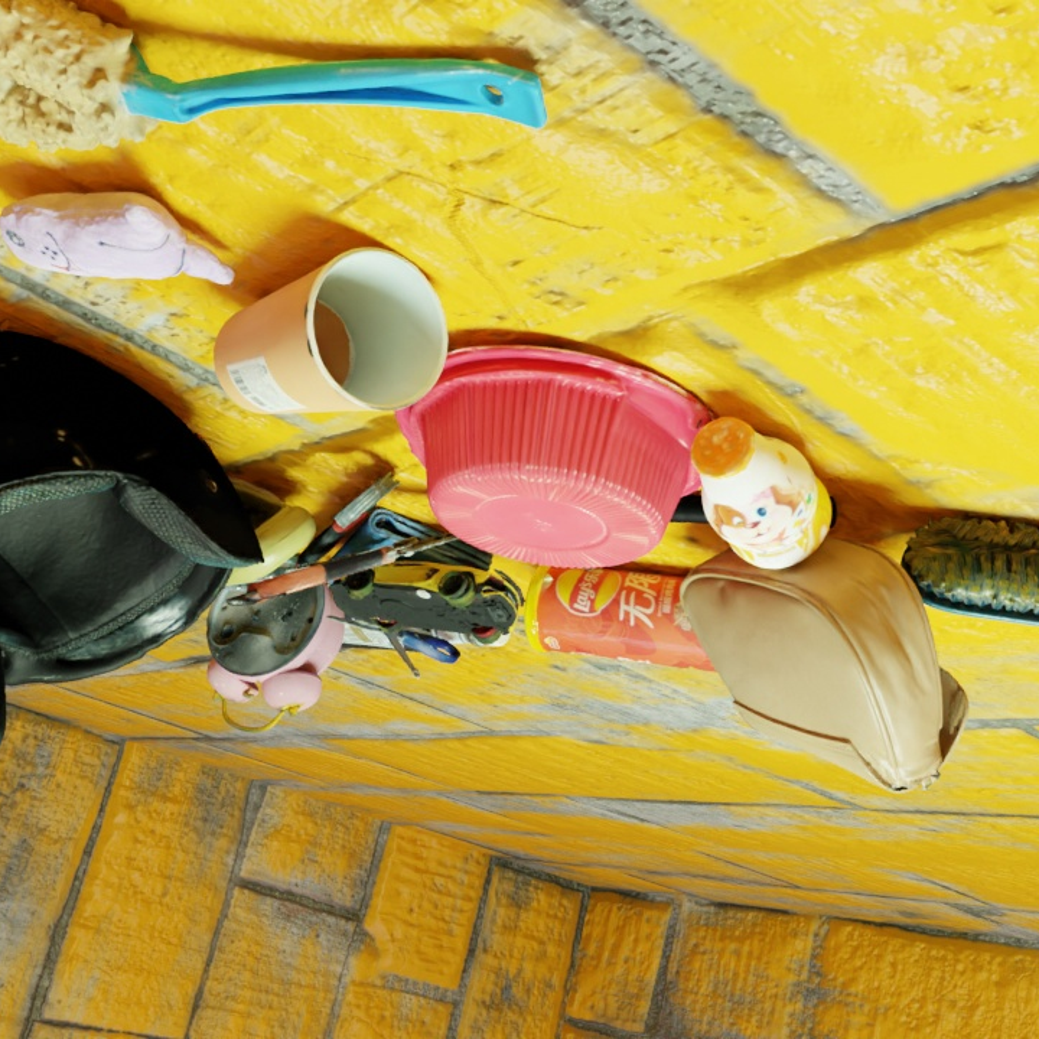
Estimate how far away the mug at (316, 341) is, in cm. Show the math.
Opposite edges: (216, 338), (448, 338)
True span across the line of sight ≈ 11.9 cm
Apparent span = 448 - 216 = 232 px
Focal length ≈ 1320 px
Depth = focal length · true span / apparent span = 1320 · 11.9 / 232 = 67.7 cm
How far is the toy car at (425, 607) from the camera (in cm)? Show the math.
Opposite edges: (329, 588), (518, 609)
True span across the line of sight ≈ 14.5 cm
Apparent span = √((518 - 329)² + (609 - 588)²) = 190 px
Depth = focal length · true span / apparent span = 1320 · 14.5 / 190 = 100.7 cm
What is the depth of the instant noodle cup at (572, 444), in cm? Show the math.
Opposite edges: (396, 415), (711, 415)
True span across the line of sight ≈ 18.1 cm
Apparent span = 711 - 396 = 315 px
Depth = focal length · true span / apparent span = 1320 · 18.1 / 315 = 75.8 cm
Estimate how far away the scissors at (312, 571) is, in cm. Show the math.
Opposite edges: (245, 591), (400, 548)
True span across the line of sight ≈ 12.4 cm
Apparent span = √((400 - 245)² + (591 - 548)²) = 161 px
Depth = focal length · true span / apparent span = 1320 · 12.4 / 161 = 101.7 cm
